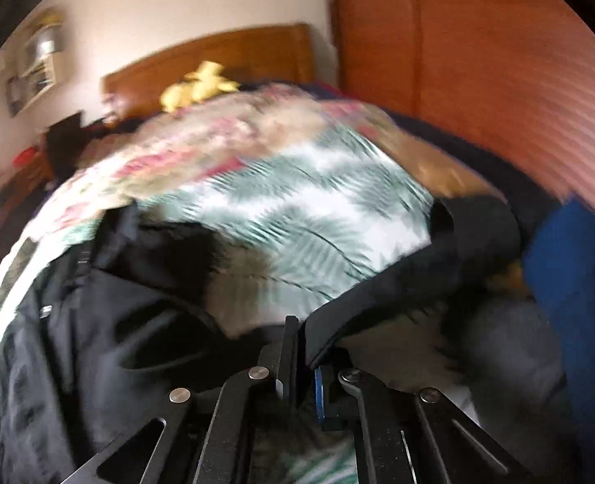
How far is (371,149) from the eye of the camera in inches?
14.75

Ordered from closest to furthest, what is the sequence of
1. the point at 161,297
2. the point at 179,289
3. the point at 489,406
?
the point at 489,406 → the point at 161,297 → the point at 179,289

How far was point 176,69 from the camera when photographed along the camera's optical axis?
121.7 cm

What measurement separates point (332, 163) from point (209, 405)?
373 mm

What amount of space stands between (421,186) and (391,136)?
18.0 centimetres

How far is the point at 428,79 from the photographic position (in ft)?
1.818

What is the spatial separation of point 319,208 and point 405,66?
2.323 ft

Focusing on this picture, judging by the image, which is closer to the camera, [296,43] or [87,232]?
[87,232]

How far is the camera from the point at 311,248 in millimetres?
269

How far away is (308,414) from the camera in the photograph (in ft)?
0.480

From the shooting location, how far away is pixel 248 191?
0.399m

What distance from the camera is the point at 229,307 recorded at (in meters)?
0.233

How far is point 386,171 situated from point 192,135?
847mm

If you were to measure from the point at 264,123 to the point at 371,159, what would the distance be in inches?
19.90

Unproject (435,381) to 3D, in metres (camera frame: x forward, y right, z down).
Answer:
(0.140, 0.097, 0.097)

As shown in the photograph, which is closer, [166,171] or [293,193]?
[293,193]

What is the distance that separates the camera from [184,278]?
24.7cm

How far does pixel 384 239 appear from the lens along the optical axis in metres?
0.247

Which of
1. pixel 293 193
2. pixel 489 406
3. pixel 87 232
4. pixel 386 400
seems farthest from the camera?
pixel 87 232

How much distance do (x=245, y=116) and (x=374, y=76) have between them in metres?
0.561

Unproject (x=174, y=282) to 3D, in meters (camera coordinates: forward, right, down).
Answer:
(0.239, -0.127, 0.041)

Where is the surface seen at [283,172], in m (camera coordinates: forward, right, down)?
(0.415, -0.023, -0.116)
